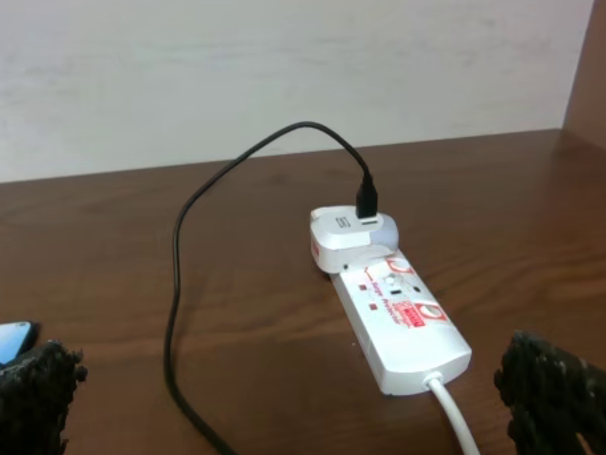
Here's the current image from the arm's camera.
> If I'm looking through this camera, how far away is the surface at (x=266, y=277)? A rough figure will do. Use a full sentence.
The camera sees the surface at (x=266, y=277) at a depth of 389 mm.
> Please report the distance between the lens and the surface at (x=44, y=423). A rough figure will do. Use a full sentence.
From the lens, the surface at (x=44, y=423) is about 81 mm away.
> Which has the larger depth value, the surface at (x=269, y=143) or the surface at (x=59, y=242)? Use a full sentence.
Ranking the surface at (x=269, y=143) and the surface at (x=59, y=242) by depth, the farther comes out as the surface at (x=269, y=143).
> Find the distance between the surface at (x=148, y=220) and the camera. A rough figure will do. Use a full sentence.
The estimated depth of the surface at (x=148, y=220) from the camera is 473 mm.
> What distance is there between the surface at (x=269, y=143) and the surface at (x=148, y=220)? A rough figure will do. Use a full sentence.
In the real scene, the surface at (x=269, y=143) and the surface at (x=148, y=220) are separated by 209 mm, point to point.
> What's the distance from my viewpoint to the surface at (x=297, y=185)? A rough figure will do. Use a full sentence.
From the lens, the surface at (x=297, y=185) is about 540 mm away.
